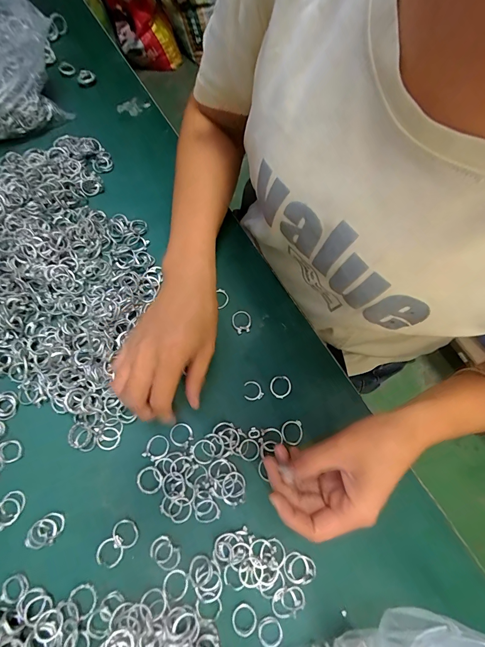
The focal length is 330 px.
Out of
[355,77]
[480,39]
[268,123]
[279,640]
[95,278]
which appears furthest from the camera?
[95,278]

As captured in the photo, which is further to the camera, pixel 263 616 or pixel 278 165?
pixel 263 616

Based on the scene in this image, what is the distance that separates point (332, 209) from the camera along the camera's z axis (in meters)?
0.214

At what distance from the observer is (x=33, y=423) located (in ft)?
1.037

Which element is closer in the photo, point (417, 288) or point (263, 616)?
point (417, 288)

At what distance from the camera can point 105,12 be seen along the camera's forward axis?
5.112 feet

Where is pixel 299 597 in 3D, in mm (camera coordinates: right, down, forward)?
(48, 231, 274)

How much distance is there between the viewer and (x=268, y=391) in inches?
13.15

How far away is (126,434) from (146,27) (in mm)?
1936

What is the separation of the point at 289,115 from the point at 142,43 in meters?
1.884

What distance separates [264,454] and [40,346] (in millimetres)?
247

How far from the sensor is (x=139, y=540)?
285 millimetres

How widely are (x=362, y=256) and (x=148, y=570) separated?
30.7 centimetres

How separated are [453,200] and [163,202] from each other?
333 millimetres

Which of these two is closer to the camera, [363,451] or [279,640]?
[363,451]

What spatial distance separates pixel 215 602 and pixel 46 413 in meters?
0.227

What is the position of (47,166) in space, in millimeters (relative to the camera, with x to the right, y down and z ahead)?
(-244, -196, 407)

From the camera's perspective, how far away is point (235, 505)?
0.959 feet

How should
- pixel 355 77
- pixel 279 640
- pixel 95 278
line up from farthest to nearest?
pixel 95 278 → pixel 279 640 → pixel 355 77

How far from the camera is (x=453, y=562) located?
29.9 centimetres

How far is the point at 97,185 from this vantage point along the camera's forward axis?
1.352ft

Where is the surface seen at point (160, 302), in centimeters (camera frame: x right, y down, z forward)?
(-7.1, -1.9, 28.3)

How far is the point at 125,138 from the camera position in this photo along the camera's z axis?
1.465 ft
